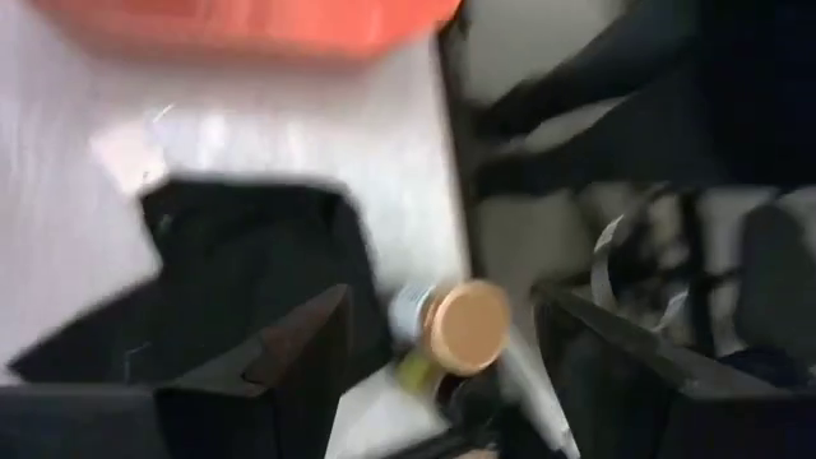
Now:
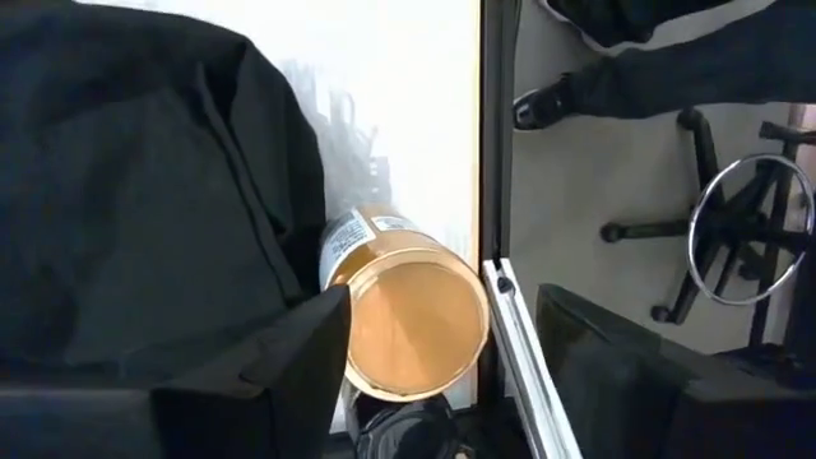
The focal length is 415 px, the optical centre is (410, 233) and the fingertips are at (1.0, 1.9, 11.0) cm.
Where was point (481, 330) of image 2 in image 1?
[509, 323]
